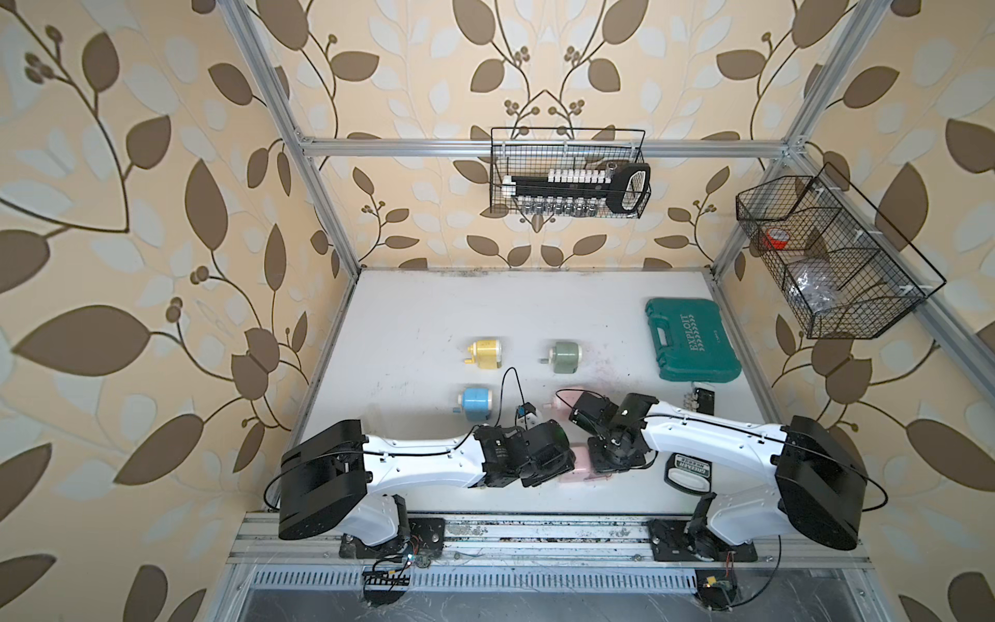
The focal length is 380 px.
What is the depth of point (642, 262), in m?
1.242
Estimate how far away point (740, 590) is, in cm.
70.5
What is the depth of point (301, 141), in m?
0.916
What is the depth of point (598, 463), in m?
0.736
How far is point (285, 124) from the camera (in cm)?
87.6
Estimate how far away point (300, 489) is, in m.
0.445
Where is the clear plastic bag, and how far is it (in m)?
(806, 286), 0.715 m
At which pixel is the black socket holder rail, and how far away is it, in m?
(625, 185), 0.847 m
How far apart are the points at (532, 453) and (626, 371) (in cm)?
48.2
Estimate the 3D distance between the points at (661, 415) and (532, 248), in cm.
73.8
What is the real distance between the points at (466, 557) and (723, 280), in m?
1.098
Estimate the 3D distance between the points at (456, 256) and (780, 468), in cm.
99.7
